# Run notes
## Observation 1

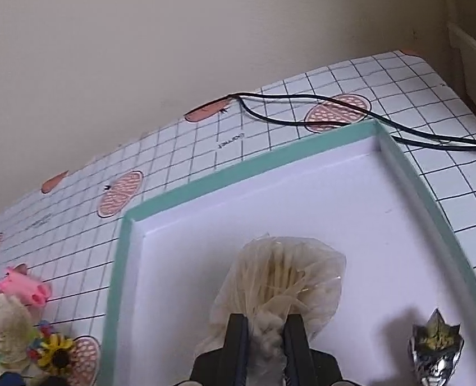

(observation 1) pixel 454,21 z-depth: 39.3cm
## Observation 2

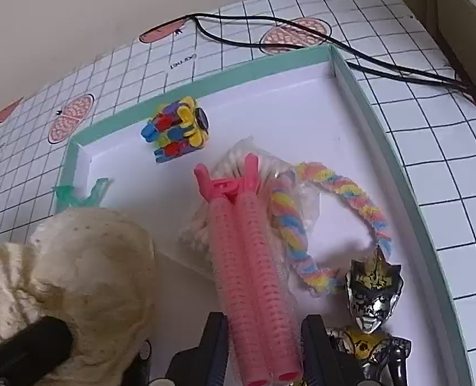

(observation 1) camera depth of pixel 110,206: 35.6cm
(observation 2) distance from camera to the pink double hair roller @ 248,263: 12.9cm
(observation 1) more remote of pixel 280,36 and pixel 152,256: Pixel 280,36
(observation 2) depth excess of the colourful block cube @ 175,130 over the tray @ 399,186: 5.8cm
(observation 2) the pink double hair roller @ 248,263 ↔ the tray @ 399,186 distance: 10.3cm
